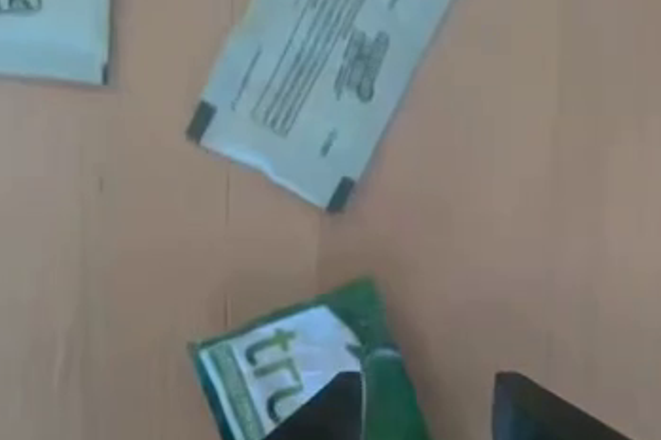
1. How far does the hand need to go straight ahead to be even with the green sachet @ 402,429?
0.9cm along the approach axis.
